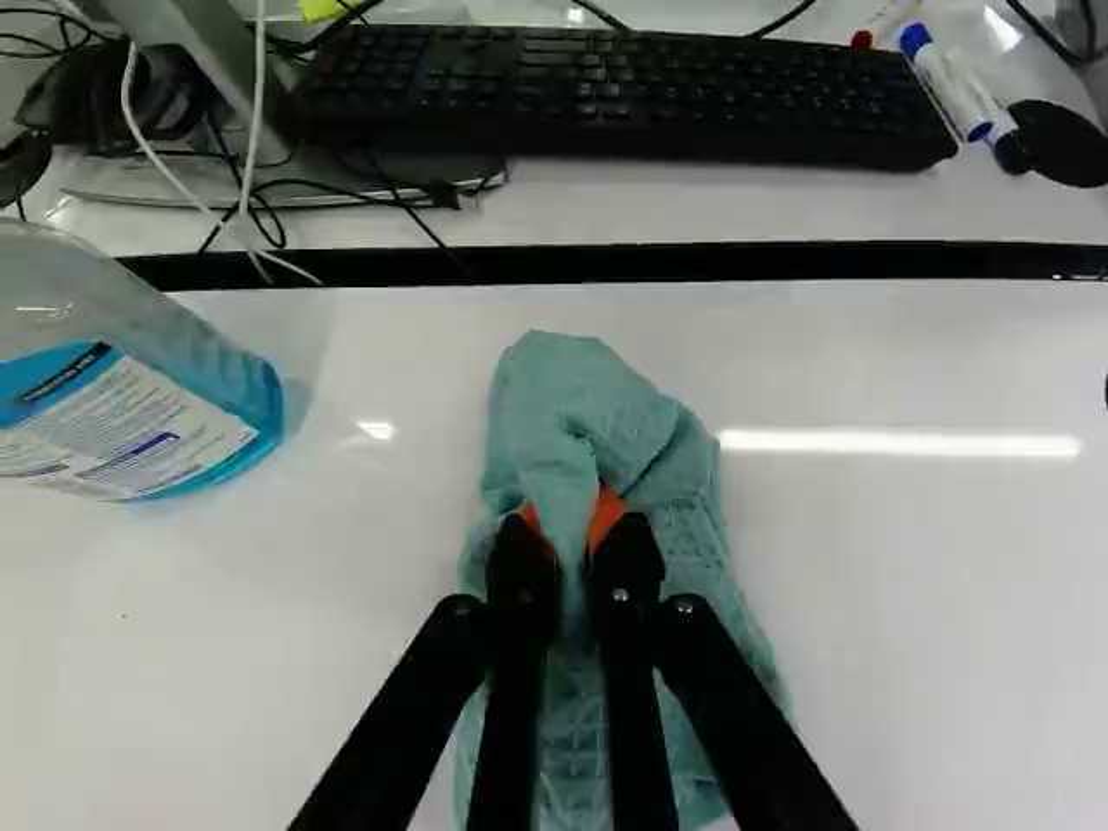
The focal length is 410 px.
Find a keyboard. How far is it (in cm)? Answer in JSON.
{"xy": [386, 87], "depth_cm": 27.2}
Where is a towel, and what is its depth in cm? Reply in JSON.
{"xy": [579, 423], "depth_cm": 15.1}
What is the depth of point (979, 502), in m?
0.213
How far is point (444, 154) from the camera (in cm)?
28.1
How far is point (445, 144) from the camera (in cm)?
27.7
